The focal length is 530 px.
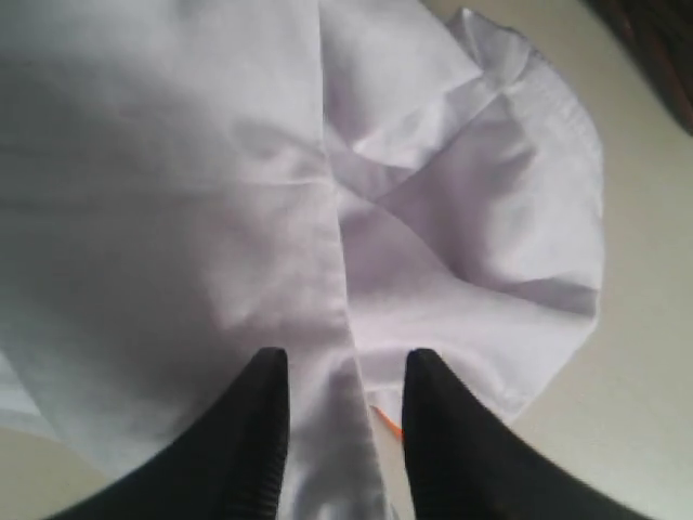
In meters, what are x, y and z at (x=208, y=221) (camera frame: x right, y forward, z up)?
(-0.038, 0.147, 0.005)

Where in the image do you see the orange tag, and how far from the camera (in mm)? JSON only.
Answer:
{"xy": [389, 426], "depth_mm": 206}

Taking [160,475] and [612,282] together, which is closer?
[160,475]

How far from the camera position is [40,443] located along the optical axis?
0.597 ft

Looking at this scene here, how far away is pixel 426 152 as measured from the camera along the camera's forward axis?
0.190m

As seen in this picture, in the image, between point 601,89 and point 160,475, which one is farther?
point 601,89

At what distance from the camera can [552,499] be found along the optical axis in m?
0.065

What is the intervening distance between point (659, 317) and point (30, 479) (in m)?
0.249

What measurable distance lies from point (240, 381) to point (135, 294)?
56 millimetres

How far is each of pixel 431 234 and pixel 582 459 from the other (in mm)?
122

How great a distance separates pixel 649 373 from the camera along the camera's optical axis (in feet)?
0.752

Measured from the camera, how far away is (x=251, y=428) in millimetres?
83

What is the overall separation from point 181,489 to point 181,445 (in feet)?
0.041

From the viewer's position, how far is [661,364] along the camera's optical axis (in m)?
0.230

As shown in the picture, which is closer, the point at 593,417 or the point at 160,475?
the point at 160,475

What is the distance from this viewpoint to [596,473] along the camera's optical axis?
227 mm

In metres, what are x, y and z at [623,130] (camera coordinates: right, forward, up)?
(0.113, 0.218, 0.044)

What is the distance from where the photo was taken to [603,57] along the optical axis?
0.214 m
